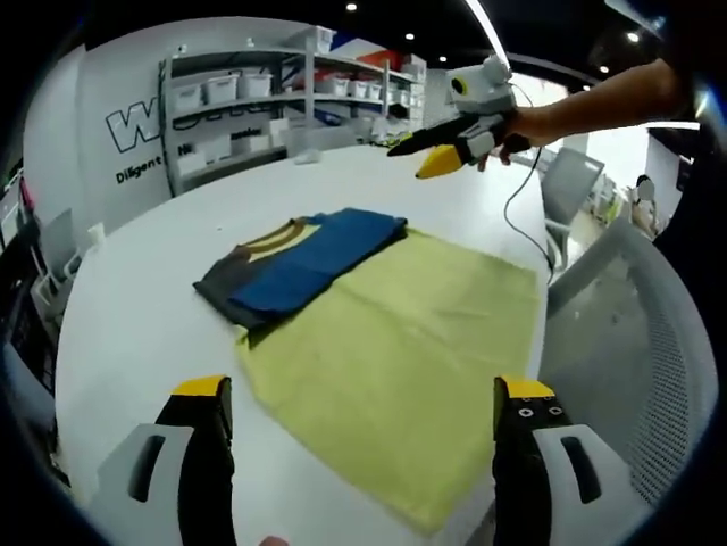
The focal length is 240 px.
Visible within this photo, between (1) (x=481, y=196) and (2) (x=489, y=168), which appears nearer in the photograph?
(1) (x=481, y=196)

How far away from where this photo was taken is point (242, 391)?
0.176 metres

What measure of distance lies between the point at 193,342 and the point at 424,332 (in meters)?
0.257

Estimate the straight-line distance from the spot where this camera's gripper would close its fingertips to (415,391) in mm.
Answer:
90

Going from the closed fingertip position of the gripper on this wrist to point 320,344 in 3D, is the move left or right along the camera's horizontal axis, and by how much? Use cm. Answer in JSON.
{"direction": "left", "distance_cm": 4.4}

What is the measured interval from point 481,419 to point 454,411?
0.082ft

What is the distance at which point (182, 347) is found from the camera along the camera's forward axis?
8.04 inches

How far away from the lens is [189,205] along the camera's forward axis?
608 mm

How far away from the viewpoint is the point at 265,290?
0.277 metres

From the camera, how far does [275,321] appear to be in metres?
0.246

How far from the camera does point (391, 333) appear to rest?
23.8 centimetres

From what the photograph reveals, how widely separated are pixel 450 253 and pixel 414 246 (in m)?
0.059

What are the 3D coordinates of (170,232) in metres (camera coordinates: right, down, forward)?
(-0.496, -0.100, 0.450)

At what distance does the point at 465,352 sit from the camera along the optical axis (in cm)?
21.7

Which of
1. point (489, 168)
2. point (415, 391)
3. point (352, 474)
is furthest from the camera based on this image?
point (489, 168)

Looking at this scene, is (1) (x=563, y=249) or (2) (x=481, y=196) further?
(1) (x=563, y=249)

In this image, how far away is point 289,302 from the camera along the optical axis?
0.264 meters

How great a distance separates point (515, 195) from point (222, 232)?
33.99 inches

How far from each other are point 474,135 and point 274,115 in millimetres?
3120

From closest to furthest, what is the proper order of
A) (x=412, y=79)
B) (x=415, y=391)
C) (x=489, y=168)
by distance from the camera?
(x=415, y=391) → (x=489, y=168) → (x=412, y=79)

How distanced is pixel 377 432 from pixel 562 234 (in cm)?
101.8

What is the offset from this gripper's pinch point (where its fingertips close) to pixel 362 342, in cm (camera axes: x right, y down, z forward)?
(-0.3, 1.8, 10.4)

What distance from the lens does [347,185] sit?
662 millimetres

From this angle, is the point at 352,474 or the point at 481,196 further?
the point at 481,196

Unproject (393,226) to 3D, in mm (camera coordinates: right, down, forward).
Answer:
(42, -76, 397)

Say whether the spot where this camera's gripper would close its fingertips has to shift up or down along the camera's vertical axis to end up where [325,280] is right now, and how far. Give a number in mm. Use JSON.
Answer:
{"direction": "up", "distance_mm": 41}

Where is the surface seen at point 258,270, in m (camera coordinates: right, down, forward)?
(-0.154, -0.003, 0.314)
